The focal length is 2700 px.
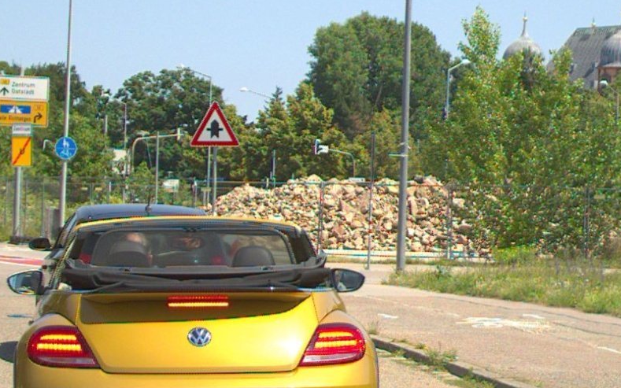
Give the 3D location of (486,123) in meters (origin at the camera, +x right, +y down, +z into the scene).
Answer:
(4.52, -1.81, 68.99)

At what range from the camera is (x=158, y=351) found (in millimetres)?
12353

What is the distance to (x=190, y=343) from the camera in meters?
12.4

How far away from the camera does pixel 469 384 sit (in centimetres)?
2266

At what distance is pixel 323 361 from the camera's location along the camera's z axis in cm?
1326

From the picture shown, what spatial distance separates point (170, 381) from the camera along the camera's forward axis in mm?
12272

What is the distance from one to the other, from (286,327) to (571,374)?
35.7 ft

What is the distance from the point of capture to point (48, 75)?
80348mm

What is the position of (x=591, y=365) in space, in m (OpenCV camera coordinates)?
(2.52, 1.53, 24.11)

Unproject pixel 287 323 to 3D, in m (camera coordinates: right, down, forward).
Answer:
(-0.10, 0.60, 12.53)

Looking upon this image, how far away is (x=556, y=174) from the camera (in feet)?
227

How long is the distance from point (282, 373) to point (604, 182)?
5751 cm

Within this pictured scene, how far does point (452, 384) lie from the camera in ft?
73.9

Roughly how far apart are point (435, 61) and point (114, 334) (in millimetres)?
34017

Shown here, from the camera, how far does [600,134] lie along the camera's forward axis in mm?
68011
